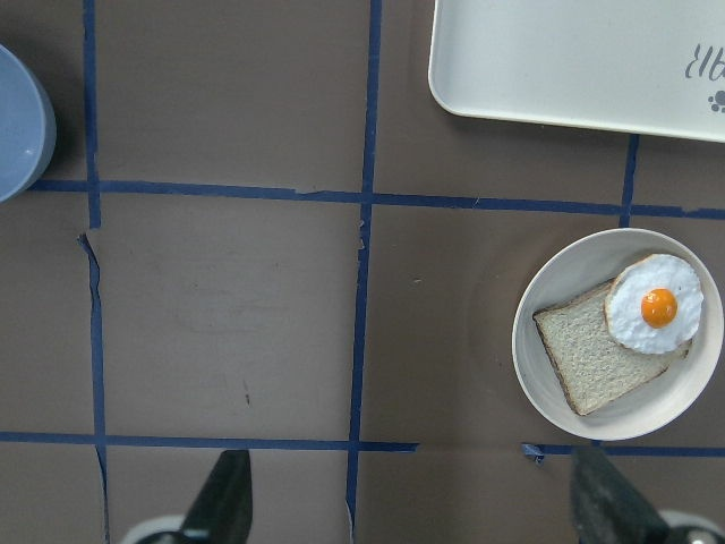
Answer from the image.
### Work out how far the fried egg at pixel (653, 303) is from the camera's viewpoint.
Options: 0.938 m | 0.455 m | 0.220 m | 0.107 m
0.455 m

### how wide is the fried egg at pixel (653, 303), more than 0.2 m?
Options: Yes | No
No

